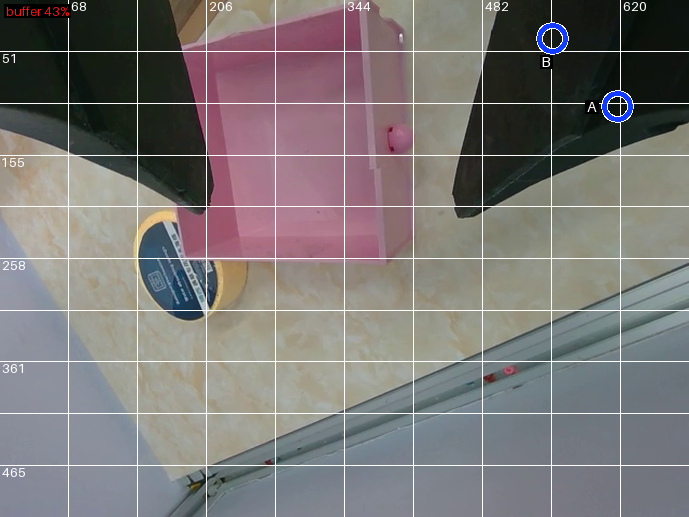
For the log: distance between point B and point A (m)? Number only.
0.028
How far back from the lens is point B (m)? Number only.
0.086
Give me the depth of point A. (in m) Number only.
0.067
